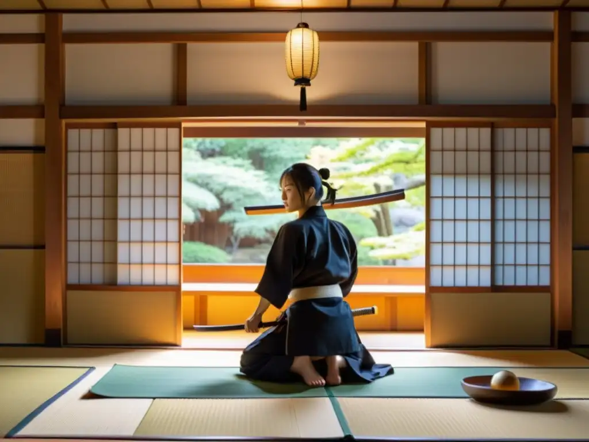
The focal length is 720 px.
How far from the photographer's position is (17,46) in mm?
5645

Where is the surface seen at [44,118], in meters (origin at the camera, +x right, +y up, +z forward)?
(-1.95, 0.80, 5.60)

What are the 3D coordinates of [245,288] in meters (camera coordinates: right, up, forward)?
(-0.47, -0.65, 6.91)

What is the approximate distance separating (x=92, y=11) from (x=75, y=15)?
0.47 ft

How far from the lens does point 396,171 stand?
10484 mm

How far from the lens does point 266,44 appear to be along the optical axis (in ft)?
18.4

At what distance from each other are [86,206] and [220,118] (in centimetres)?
129

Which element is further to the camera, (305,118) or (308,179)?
(305,118)

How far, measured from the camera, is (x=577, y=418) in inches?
132

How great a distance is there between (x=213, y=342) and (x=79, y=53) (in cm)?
253

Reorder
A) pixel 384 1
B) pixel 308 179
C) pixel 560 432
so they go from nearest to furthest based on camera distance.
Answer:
pixel 560 432 < pixel 308 179 < pixel 384 1

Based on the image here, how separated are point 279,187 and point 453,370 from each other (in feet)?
5.20

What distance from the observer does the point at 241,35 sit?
18.2 feet

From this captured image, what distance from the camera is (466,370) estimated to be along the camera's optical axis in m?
4.51

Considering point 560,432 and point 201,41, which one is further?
point 201,41

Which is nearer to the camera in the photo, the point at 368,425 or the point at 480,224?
the point at 368,425

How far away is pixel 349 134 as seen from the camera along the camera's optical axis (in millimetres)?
7668

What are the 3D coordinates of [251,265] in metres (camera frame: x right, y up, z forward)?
(-0.49, -0.51, 8.20)

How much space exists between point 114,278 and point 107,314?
292 mm

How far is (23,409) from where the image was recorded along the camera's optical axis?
11.5 ft

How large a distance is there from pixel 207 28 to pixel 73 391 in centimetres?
298

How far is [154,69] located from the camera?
5.64 metres

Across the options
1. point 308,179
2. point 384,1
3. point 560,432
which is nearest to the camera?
point 560,432
